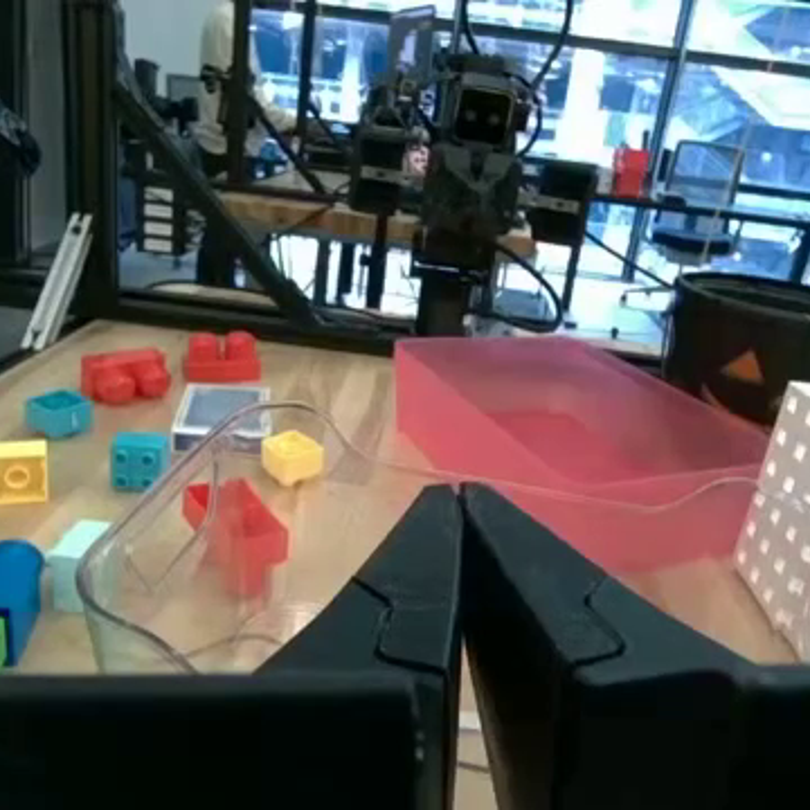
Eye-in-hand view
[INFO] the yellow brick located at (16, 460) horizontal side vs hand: left
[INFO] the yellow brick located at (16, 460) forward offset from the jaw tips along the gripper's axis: 28.5 cm
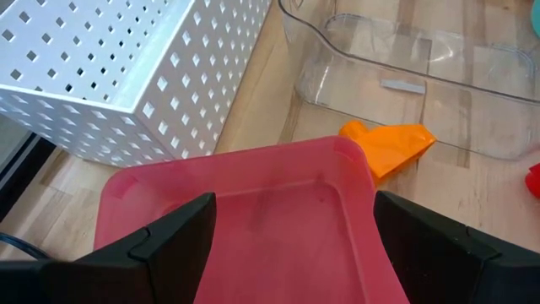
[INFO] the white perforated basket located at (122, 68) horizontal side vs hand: left
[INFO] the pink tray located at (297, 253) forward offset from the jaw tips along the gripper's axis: 8.6 cm
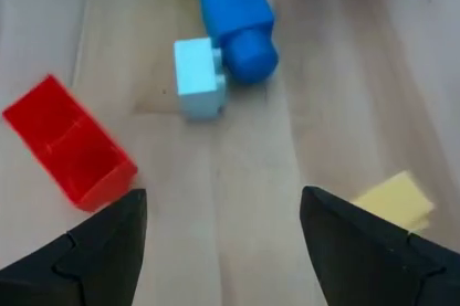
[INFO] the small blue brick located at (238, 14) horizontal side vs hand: right
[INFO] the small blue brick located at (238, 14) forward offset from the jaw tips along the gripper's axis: 10.4 cm
